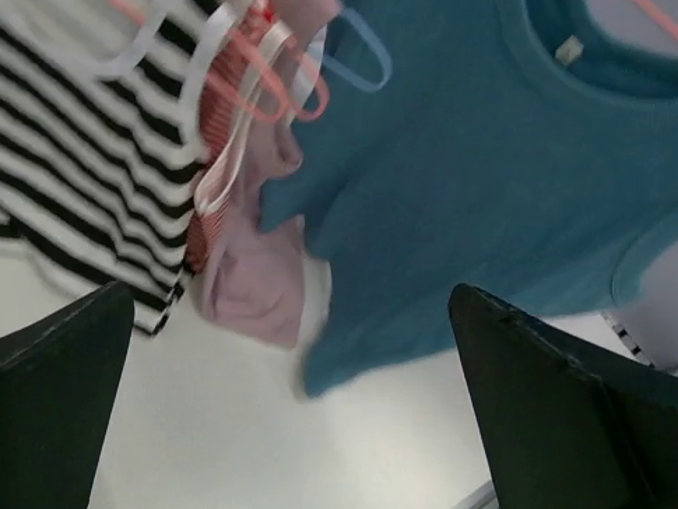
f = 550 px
Q1. Camera distance of pixel (540, 360)? Reply in plain English.
A1. Roughly 10.1 centimetres from the viewpoint.

Q2. Camera distance of pixel (225, 305)? Reply in plain English.
A2. Roughly 60.5 centimetres from the viewpoint.

Q3. Camera distance of pixel (599, 402)? Reply in plain English.
A3. Roughly 8.3 centimetres from the viewpoint.

Q4. Camera distance of pixel (52, 230)? Reply in plain English.
A4. Roughly 53.8 centimetres from the viewpoint.

Q5. Camera distance of pixel (207, 6)? Reply in plain English.
A5. Roughly 32.1 centimetres from the viewpoint.

